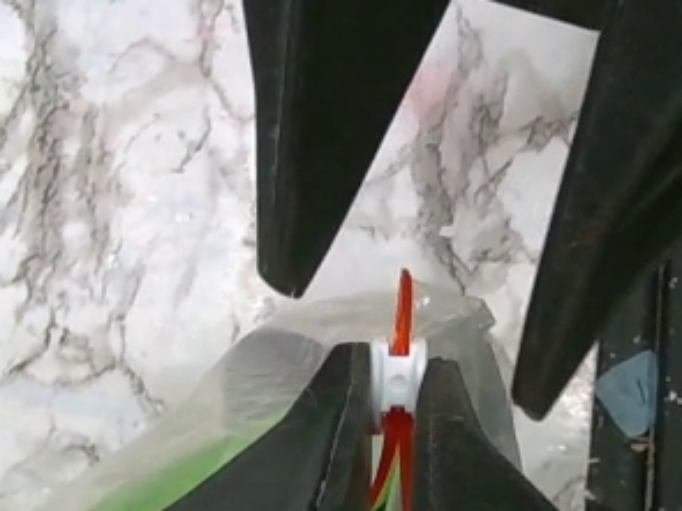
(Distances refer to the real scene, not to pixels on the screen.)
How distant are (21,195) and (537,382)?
31.8 cm

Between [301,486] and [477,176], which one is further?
[477,176]

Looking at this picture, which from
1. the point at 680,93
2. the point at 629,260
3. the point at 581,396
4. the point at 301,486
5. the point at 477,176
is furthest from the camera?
the point at 477,176

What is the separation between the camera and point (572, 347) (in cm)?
15.1

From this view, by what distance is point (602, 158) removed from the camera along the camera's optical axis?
133mm

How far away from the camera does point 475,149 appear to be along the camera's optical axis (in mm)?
419

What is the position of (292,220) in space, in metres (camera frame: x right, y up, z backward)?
(-0.009, 0.007, -0.176)

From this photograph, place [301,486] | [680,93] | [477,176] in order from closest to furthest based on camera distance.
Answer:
[301,486] → [680,93] → [477,176]

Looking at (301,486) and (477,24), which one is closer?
(301,486)

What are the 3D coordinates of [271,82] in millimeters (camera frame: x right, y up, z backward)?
(-12, 31, -165)

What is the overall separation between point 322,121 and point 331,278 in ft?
0.76

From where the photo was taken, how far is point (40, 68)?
0.43 meters

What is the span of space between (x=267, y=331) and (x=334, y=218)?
20.9 centimetres

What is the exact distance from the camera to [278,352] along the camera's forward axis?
38.6cm

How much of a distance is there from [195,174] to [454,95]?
12.6 cm

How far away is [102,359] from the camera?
39.1 cm

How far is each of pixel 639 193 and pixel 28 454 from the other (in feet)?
1.02

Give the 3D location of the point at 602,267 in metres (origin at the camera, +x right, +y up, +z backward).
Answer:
(0.042, -0.002, -0.144)

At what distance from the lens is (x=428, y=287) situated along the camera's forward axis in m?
0.40

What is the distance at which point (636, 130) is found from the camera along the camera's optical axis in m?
0.13

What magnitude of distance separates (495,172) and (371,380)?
0.29 metres

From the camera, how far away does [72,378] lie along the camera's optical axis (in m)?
0.39

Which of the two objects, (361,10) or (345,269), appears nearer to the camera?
(361,10)
